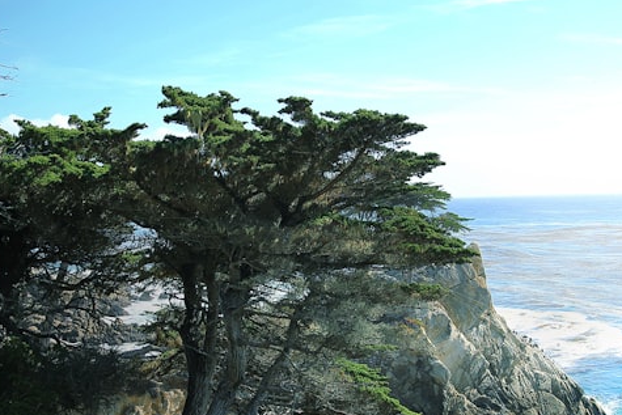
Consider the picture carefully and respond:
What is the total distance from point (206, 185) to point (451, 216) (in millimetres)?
4340

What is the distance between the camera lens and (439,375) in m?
25.5

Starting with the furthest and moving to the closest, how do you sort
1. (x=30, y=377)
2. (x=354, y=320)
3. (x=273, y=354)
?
1. (x=273, y=354)
2. (x=354, y=320)
3. (x=30, y=377)

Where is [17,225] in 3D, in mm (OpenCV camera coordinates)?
(-3704, 240, 9431)

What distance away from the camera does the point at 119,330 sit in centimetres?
1129

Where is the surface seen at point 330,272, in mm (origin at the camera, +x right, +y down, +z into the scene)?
(316, 1021, 11247)

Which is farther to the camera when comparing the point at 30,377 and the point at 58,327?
the point at 58,327

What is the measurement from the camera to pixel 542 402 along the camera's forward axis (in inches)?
1184

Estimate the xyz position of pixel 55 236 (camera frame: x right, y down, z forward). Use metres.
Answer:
(-3.41, 0.39, 9.94)

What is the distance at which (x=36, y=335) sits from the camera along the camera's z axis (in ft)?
32.9

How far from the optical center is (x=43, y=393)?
9.00 m

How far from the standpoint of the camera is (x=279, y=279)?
11045 millimetres

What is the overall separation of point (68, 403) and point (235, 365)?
244 cm

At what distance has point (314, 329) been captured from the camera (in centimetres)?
1212

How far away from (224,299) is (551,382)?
24028 millimetres

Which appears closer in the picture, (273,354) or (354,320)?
(354,320)

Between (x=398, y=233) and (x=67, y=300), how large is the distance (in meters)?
5.85

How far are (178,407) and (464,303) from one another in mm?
14134

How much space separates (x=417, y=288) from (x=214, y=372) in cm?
350

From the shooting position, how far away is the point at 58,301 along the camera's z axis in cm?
1165

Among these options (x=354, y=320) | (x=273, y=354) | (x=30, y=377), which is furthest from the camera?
(x=273, y=354)

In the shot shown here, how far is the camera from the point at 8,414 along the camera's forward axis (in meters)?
8.56
